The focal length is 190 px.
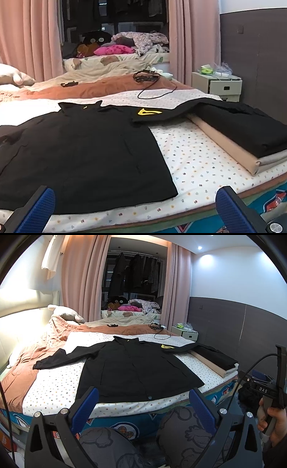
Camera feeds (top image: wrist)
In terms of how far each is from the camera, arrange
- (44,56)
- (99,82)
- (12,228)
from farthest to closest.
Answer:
1. (44,56)
2. (99,82)
3. (12,228)

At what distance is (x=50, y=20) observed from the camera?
149.8cm

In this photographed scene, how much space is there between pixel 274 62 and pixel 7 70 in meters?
2.119

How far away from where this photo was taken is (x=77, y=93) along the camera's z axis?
3.479 feet

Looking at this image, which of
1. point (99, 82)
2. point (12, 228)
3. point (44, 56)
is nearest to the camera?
point (12, 228)

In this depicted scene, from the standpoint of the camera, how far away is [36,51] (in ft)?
5.137

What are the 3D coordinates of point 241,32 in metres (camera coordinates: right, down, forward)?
(1.020, -0.880, 1.713)

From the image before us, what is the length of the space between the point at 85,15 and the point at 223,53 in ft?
5.361

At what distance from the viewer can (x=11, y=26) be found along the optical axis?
1438 mm

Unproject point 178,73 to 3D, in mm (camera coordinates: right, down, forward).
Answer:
(358, -436, 1945)

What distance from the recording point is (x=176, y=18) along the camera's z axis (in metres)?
1.808

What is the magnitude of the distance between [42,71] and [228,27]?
2009 mm

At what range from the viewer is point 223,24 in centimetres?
196.3

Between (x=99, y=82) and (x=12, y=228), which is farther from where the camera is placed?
(x=99, y=82)

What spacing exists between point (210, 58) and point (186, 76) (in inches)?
14.71

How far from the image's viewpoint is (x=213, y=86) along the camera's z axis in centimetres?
170.8

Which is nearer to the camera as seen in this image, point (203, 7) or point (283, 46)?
point (283, 46)

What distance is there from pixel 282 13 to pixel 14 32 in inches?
94.49

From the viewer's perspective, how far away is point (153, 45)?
81.52 inches

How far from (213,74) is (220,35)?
0.627 meters

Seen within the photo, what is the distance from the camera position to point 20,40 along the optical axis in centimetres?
150.6

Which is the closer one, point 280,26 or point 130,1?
point 280,26

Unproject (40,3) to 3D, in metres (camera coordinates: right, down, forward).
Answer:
(-0.951, -1.092, 1.434)
